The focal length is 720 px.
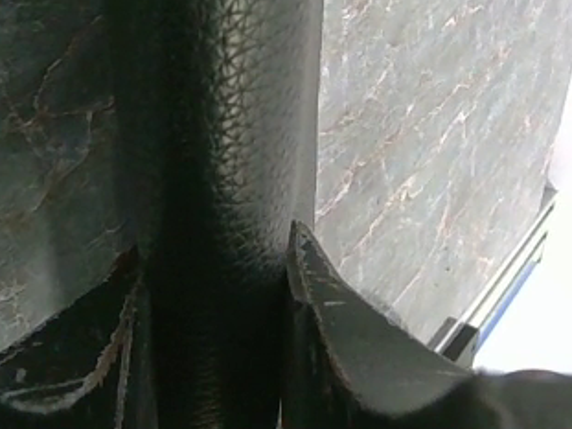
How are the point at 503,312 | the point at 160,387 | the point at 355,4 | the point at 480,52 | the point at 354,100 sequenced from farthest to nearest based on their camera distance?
the point at 503,312, the point at 480,52, the point at 354,100, the point at 355,4, the point at 160,387

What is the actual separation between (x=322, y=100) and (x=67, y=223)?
107 millimetres

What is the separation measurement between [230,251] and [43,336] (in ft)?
0.089

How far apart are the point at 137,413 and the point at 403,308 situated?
304 millimetres

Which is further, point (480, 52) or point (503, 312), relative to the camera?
point (503, 312)

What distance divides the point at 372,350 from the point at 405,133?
0.755 ft

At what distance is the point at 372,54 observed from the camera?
10.03 inches

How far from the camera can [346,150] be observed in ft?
0.863

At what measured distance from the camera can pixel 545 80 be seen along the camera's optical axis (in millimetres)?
494

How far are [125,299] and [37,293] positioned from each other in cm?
6.1

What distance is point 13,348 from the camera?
0.085 metres

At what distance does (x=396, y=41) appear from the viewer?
10.56 inches

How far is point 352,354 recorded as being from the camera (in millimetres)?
85

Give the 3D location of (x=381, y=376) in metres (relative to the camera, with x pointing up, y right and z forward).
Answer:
(-0.017, 0.010, 0.078)

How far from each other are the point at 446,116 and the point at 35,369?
11.56 inches

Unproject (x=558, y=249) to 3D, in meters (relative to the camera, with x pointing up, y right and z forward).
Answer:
(-0.031, 0.249, 0.685)

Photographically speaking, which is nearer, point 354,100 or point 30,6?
point 30,6

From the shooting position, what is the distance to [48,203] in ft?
0.483

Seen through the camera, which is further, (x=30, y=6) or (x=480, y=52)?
(x=480, y=52)

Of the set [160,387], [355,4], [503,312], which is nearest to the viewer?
[160,387]

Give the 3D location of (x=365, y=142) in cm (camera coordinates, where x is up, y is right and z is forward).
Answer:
(2.7, 3.0, 27.4)

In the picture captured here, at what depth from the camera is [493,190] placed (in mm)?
471

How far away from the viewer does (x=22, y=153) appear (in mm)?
137
